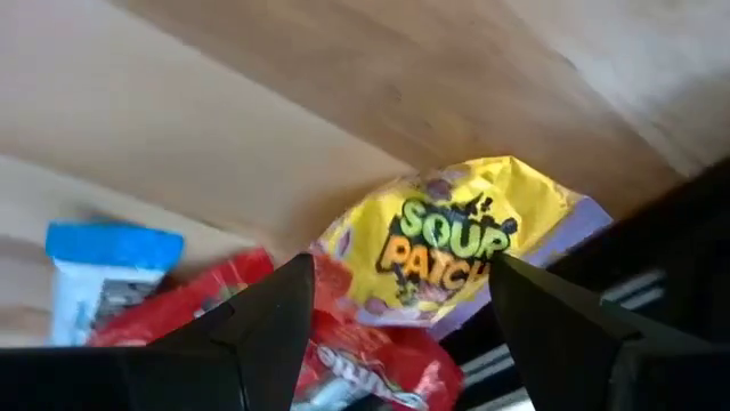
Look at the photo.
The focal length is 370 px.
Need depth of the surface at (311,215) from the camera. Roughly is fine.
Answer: 11 centimeters
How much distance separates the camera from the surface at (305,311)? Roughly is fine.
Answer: 9 centimeters
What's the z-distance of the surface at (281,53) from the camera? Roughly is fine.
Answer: 8 centimeters
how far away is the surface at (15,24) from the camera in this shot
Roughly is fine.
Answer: 7 centimeters
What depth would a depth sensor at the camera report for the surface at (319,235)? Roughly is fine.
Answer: 12 centimeters
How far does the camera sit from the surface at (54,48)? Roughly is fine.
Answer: 7 centimeters
